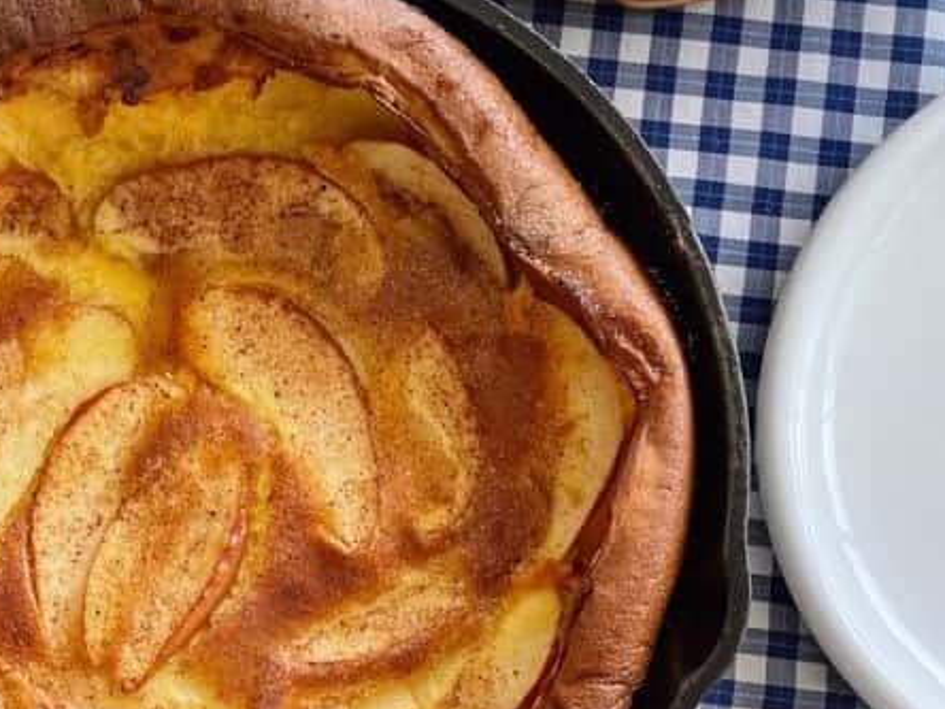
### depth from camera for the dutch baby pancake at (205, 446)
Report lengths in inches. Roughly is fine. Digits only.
30

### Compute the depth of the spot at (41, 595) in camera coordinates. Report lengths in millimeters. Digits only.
769

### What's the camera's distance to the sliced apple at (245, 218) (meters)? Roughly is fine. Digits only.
0.77

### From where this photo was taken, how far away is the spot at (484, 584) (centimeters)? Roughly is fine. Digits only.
76

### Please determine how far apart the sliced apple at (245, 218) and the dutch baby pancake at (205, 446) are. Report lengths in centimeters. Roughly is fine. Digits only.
6

